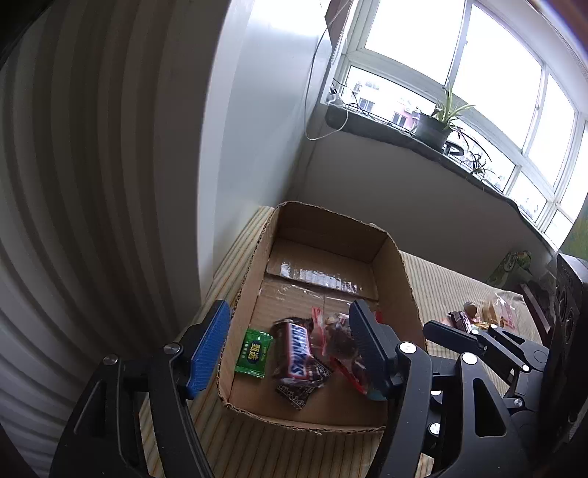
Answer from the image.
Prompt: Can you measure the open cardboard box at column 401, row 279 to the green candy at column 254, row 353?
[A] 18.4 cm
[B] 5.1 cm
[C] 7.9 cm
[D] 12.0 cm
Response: A

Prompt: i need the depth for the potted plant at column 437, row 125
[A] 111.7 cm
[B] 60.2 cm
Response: B

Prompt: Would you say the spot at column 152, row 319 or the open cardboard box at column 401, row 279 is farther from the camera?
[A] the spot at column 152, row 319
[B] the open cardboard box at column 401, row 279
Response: A

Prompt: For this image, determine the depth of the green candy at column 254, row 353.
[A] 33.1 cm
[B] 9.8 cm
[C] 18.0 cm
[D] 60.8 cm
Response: C

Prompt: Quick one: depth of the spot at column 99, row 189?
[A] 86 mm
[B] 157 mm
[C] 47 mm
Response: B

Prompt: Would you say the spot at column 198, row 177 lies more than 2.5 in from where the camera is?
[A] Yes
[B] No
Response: A

